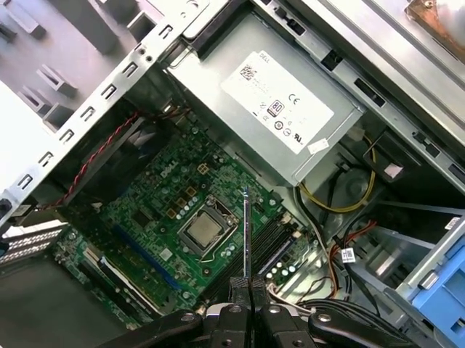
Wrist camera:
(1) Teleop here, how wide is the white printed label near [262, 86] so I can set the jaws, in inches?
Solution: 1.7 in
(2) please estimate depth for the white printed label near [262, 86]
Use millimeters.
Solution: 218 mm
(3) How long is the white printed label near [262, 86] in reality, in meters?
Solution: 0.078 m
